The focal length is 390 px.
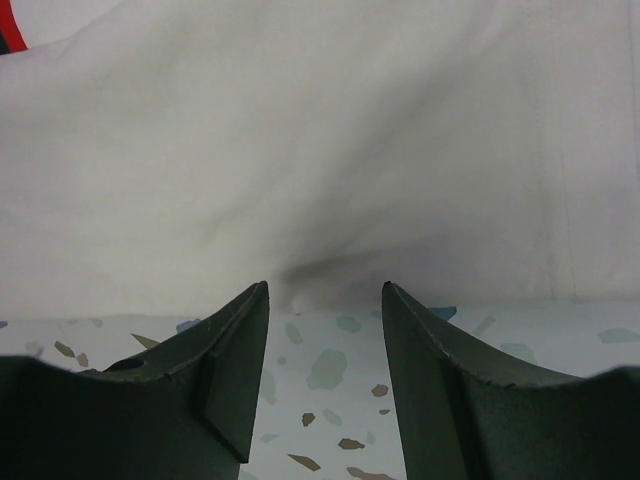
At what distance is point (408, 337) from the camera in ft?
0.338

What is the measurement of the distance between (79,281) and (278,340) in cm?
11.1

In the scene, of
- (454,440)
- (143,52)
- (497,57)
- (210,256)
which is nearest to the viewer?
(454,440)

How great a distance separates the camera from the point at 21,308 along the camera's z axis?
223 millimetres

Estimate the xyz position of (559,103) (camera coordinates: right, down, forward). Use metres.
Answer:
(0.073, -0.045, 0.123)

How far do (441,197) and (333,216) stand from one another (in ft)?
0.136

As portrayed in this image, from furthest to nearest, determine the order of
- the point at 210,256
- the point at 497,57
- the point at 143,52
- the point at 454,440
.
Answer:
the point at 210,256, the point at 143,52, the point at 497,57, the point at 454,440

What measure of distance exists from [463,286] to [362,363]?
58mm

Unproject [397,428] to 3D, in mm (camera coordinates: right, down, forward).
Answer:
(33, 87, 187)

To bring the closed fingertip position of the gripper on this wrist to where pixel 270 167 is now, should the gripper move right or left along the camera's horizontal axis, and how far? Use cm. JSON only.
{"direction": "left", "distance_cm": 2.1}

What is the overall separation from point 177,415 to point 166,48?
5.47 inches

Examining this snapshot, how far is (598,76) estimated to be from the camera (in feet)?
0.388

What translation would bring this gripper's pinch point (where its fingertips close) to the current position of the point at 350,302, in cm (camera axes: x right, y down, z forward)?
(1.1, 0.6, 1.9)

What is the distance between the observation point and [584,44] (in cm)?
11.6

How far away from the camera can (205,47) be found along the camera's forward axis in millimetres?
144

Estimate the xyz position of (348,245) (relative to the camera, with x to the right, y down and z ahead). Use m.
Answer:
(0.008, 0.000, 0.159)

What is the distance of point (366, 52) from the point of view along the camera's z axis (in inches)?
5.18

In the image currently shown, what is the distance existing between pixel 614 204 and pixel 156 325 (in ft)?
0.671

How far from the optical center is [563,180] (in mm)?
131

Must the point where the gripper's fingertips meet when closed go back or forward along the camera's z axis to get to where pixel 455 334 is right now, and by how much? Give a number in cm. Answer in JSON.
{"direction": "back", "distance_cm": 5.5}

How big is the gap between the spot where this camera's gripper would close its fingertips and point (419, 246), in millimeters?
41

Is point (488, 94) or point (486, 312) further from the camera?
point (486, 312)

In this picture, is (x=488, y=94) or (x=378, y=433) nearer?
(x=488, y=94)

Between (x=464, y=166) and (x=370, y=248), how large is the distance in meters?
0.047

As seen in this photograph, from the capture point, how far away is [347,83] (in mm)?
137

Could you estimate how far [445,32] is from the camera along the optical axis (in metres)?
0.124

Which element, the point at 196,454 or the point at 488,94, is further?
the point at 488,94
